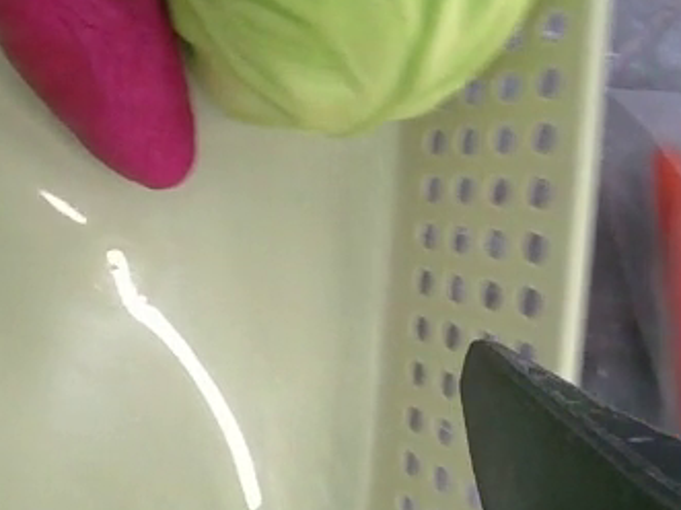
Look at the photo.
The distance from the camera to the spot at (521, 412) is 0.126 m.
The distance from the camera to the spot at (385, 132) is 0.303 m.
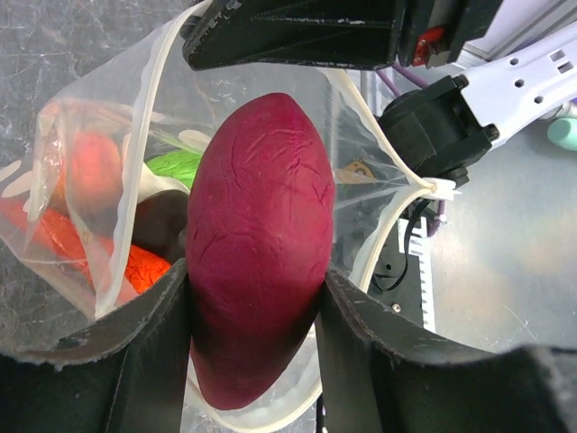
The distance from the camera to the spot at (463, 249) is 0.477 m.
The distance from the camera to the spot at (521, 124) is 0.309 m.
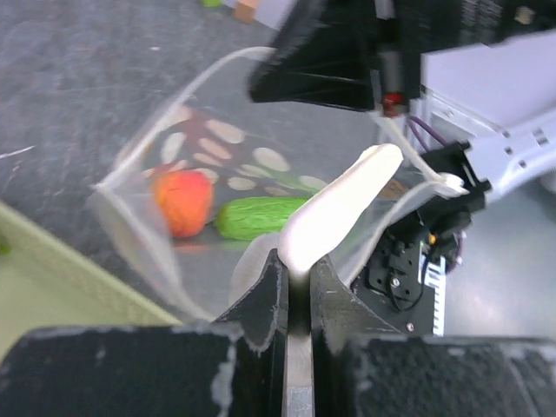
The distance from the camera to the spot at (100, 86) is 0.451 m.
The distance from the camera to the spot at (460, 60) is 0.595 m.
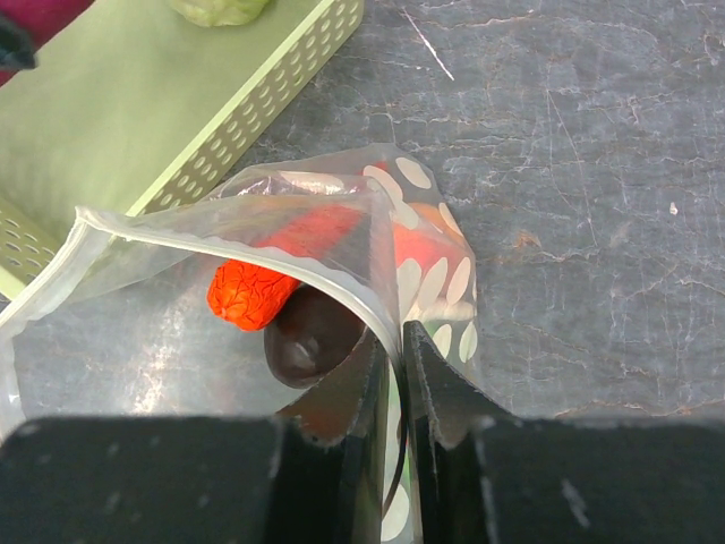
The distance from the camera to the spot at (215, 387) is 0.348 m.
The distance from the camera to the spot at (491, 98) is 0.369 m.
